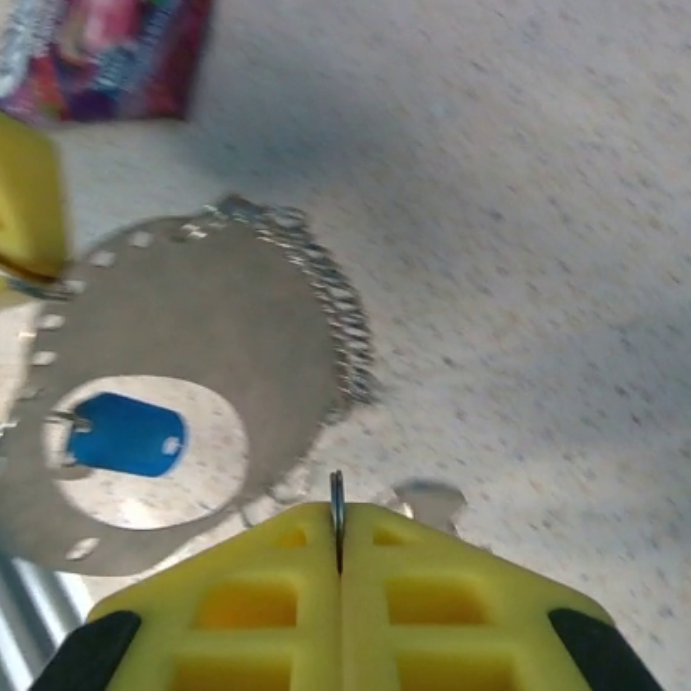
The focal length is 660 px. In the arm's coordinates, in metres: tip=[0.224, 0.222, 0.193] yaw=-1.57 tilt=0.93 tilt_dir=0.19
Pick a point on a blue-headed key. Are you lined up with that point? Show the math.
Blue-headed key: pixel (128, 437)
Spot straight below the gripper: (461, 584)
Gap right in the image ≈ -0.084 m
Gap up in the image ≈ 0.038 m
Image right, in the arm's axes = (cos(yaw), sin(yaw)) = (cos(-1.57), sin(-1.57)) = (0.001, -1.000)
Image up, in the arm's axes = (-sin(yaw), cos(yaw)) = (1.000, 0.001)
Move = gap right × image right + gap up × image up = -0.084 × (0.001, -1.000) + 0.038 × (1.000, 0.001) = (0.038, 0.084) m
New position = tip + move = (0.224, 0.222) + (0.038, 0.084) = (0.262, 0.306) m
Distance to move = √(0.038² + 0.084²) = 0.092 m
Lined up (within 0.02 m)? 0.092 ≥ 0.02, so no
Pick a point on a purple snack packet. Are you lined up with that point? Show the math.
Purple snack packet: pixel (111, 32)
Spot straight below the gripper: (461, 584)
Gap right in the image ≈ -0.177 m
Gap up in the image ≈ 0.306 m
Image right, in the arm's axes = (cos(yaw), sin(yaw)) = (cos(-1.57), sin(-1.57)) = (0.001, -1.000)
Image up, in the arm's axes = (-sin(yaw), cos(yaw)) = (1.000, 0.001)
Move = gap right × image right + gap up × image up = -0.177 × (0.001, -1.000) + 0.306 × (1.000, 0.001) = (0.306, 0.177) m
New position = tip + move = (0.224, 0.222) + (0.306, 0.177) = (0.530, 0.399) m
Distance to move = √(0.306² + 0.177²) = 0.354 m
Lined up (within 0.02 m)? 0.354 ≥ 0.02, so no
